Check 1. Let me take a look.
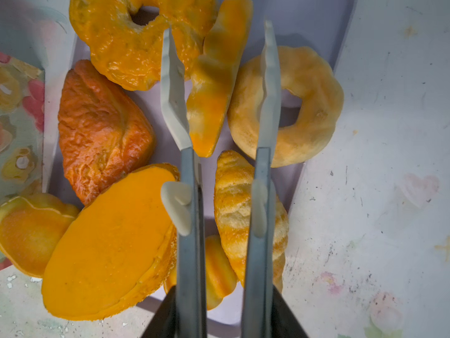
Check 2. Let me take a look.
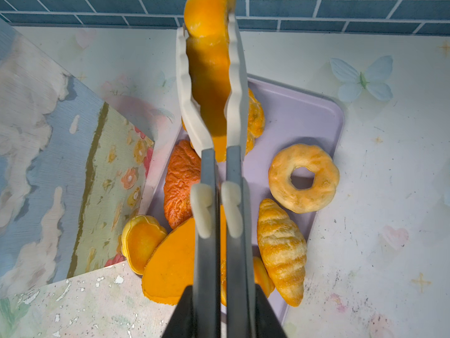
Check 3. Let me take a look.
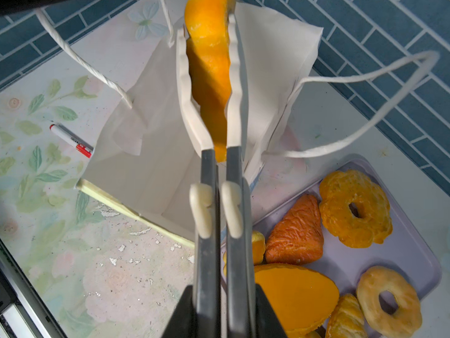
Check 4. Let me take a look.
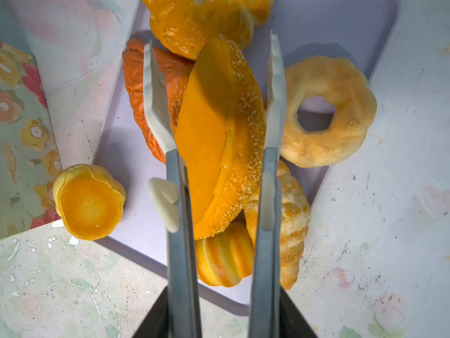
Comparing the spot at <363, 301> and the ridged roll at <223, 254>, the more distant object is the spot at <363, 301>.
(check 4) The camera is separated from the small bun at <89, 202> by 23 centimeters.
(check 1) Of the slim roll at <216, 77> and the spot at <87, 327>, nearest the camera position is the slim roll at <216, 77>.
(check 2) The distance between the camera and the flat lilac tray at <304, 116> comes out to 38 centimeters.
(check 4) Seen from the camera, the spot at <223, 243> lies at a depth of 22 centimeters.
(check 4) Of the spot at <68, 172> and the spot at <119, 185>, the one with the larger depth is the spot at <119, 185>.
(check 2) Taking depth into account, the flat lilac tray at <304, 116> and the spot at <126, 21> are 43 centimeters apart.
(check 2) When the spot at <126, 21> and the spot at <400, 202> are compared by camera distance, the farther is the spot at <126, 21>.
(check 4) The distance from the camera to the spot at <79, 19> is 27 centimeters.
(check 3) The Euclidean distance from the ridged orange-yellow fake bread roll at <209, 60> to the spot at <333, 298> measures 38 centimeters.
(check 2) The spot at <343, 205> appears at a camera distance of 35 centimeters.
